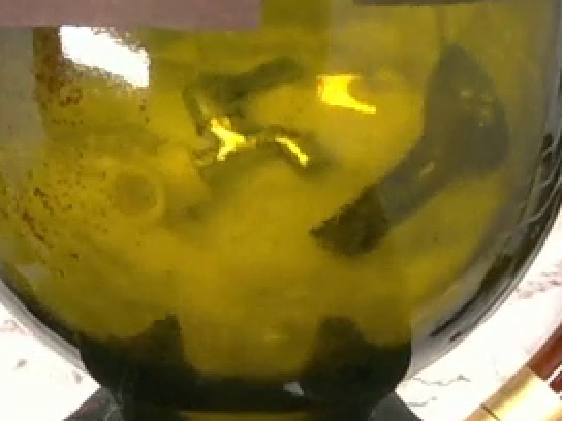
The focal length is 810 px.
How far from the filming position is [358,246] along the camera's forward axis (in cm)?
8.5

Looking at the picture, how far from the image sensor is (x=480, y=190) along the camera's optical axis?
89 mm

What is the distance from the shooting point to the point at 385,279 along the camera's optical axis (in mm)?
88

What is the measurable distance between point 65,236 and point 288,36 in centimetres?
3.1

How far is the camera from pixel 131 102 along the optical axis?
7.8cm

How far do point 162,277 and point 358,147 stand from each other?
0.079ft

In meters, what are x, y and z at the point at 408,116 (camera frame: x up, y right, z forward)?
(0.009, 0.013, 0.081)

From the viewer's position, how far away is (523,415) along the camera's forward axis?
1.035 feet

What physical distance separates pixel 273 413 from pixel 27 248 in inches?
1.35

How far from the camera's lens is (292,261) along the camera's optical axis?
8.4cm

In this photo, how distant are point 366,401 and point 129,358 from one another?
3.0 centimetres

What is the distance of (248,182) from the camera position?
80 mm

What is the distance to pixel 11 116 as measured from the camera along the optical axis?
0.083 meters

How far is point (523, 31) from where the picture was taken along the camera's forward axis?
8.5 cm

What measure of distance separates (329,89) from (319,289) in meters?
0.021

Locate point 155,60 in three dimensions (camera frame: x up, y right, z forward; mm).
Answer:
(14, -12, 77)

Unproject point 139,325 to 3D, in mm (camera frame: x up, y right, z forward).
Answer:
(-13, -15, 88)

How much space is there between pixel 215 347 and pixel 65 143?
27mm
